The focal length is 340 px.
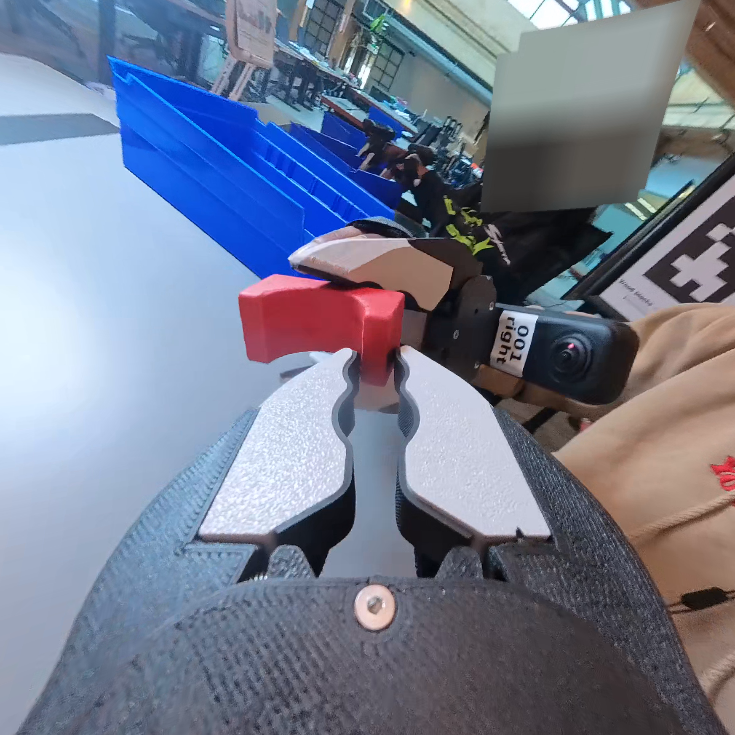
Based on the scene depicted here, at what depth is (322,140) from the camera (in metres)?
0.896

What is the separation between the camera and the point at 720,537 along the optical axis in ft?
0.714

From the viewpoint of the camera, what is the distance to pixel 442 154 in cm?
342.8

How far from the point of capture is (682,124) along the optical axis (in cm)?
482.3

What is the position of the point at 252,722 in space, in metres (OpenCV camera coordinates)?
(-0.013, 0.041, 0.039)

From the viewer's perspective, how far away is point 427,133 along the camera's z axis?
2.834 metres

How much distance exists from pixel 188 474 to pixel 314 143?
99.2cm

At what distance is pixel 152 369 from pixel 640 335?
456 millimetres

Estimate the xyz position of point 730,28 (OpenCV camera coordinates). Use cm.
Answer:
(389.4, -363.1, 359.9)

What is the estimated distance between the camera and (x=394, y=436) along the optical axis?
314 mm

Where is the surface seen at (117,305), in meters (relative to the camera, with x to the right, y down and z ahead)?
(-0.196, -0.049, 0.274)

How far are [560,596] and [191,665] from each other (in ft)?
0.180

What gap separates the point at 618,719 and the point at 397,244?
0.499ft

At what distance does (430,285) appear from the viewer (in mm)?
178

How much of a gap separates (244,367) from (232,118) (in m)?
0.436

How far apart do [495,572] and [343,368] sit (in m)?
0.071

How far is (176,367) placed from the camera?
25.7cm

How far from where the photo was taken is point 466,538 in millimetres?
63
